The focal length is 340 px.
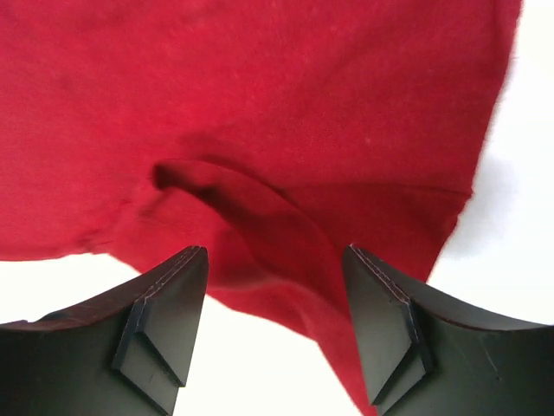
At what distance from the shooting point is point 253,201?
18.0 centimetres

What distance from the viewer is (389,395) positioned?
0.301 ft

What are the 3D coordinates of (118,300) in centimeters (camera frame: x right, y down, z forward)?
(-3.9, 2.3, 8.4)

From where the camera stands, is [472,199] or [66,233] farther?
[66,233]

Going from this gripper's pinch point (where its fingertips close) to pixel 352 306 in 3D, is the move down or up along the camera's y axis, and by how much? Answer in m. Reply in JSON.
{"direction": "down", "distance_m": 0.020}

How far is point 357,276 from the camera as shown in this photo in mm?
127

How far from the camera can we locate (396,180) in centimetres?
16.2

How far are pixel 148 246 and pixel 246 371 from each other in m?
0.102

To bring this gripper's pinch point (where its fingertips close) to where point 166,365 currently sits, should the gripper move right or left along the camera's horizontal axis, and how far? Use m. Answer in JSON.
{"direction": "left", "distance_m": 0.028}

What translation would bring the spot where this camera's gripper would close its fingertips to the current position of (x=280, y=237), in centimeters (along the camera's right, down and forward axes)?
(0.6, -0.2, 3.5)

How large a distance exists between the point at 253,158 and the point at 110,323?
4.71 inches

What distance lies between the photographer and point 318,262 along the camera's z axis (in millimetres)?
183

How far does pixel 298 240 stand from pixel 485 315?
0.381ft

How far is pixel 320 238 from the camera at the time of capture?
0.179 metres

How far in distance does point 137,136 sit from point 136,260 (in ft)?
0.247

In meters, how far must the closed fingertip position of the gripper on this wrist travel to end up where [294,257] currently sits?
0.039

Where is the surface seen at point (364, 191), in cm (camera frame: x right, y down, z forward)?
(4.4, -0.7, 16.7)

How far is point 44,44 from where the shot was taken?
176mm

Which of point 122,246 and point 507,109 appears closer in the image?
point 507,109

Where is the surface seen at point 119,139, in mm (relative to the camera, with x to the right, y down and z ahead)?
(-85, -37, 186)

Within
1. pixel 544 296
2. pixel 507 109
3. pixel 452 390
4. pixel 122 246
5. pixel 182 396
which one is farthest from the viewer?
pixel 182 396

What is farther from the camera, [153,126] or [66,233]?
[66,233]

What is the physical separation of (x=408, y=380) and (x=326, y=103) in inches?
4.68

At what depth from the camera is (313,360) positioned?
206 mm

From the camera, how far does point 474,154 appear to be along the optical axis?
0.495 feet

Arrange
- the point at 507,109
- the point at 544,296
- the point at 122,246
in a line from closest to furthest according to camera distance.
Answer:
the point at 507,109, the point at 544,296, the point at 122,246

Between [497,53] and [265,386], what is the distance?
221mm
